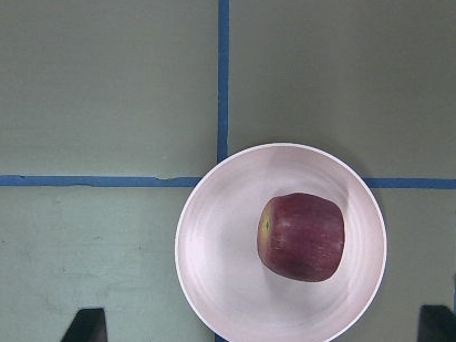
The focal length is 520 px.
- Quick one: fingertip distance to the apple? No need to be exact.
- It measures 27 cm.
